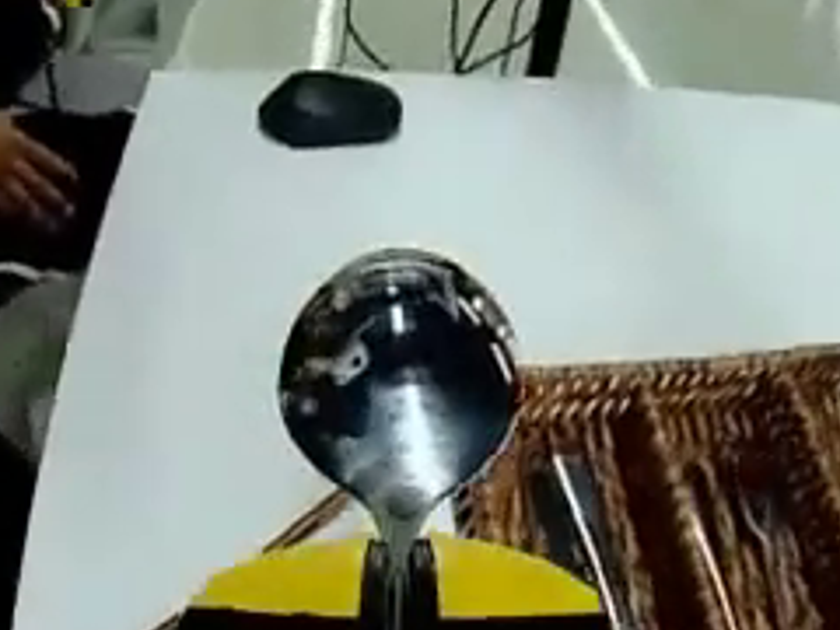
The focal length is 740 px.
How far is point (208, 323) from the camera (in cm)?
38.8
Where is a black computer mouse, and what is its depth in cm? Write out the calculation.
Location: (330, 110)
Opposite edges: (260, 110), (400, 110)
Apparent size = 400 - 260 = 140 px
True size ≈ 10.0 cm
Distance = focal length * true size / apparent size = 740 * 10.0 / 140 = 52.9 cm
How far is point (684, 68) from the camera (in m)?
2.374
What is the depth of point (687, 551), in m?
0.264
